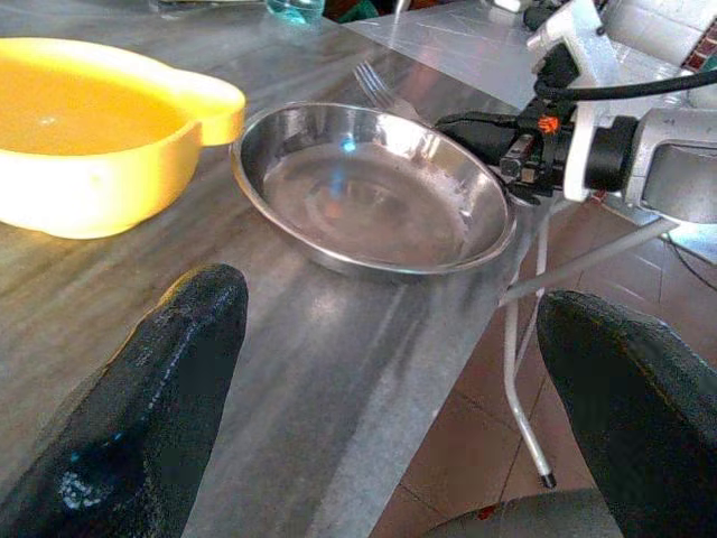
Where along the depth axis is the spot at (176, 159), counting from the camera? ~19.1 cm
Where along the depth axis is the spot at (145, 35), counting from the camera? ~39.2 cm
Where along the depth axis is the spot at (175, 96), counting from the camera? ~23.4 cm
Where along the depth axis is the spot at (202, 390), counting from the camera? ~7.4 cm
